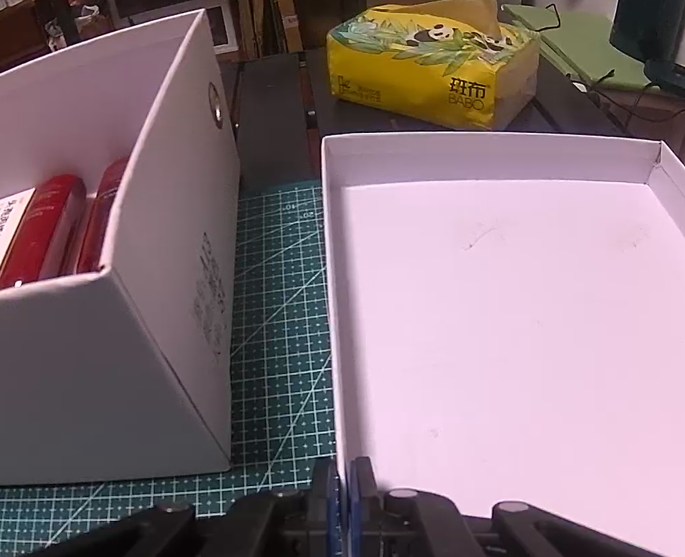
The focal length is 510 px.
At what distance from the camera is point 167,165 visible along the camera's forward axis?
0.542 feet

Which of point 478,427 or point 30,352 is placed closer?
point 30,352

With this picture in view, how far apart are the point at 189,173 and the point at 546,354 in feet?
0.519

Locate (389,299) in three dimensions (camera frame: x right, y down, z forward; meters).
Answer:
(0.020, 0.009, 0.214)

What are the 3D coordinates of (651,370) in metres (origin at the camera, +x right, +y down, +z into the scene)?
(0.129, 0.034, 0.181)

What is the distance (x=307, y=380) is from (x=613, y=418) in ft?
0.413

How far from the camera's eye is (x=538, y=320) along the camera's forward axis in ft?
0.663

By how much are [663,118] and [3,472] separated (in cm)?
108.8

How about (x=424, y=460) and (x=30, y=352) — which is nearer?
(x=30, y=352)

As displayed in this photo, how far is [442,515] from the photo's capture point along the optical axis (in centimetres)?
8.7

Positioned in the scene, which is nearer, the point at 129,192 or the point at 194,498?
the point at 129,192

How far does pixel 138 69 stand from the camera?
26.4 centimetres

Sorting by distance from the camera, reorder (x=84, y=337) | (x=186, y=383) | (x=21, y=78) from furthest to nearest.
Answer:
(x=21, y=78)
(x=186, y=383)
(x=84, y=337)

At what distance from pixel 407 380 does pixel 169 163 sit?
11.7cm

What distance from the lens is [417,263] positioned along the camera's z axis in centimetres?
22.8

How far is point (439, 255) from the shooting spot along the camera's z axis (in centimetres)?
23.1

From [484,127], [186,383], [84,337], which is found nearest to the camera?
[84,337]

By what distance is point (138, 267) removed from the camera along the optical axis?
0.124 meters

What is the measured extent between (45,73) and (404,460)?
28.9 cm

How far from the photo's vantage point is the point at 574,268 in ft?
0.724

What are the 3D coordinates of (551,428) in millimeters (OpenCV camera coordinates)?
(77, 53, 168)

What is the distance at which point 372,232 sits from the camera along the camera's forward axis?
0.243m

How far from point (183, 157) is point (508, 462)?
164 mm
